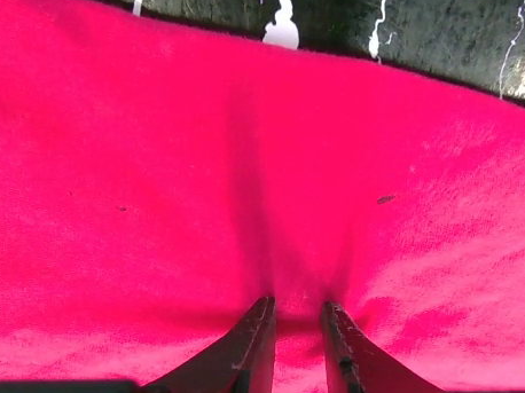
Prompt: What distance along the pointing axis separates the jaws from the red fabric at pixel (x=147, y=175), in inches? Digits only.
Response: 0.5

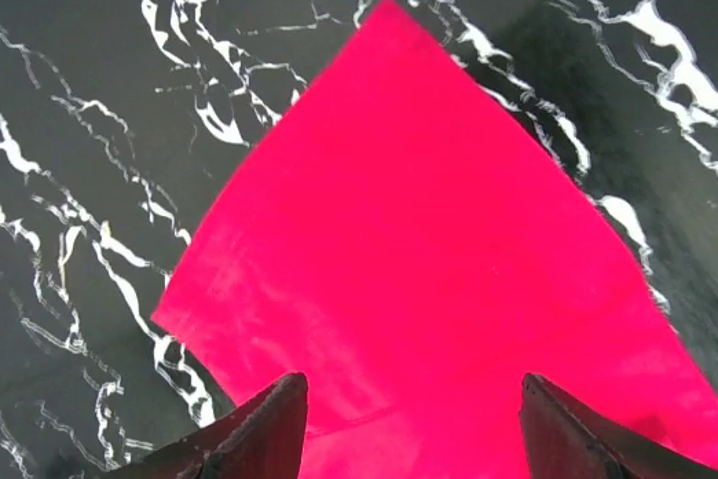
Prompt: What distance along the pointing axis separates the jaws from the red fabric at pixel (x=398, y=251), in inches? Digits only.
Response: 4.2

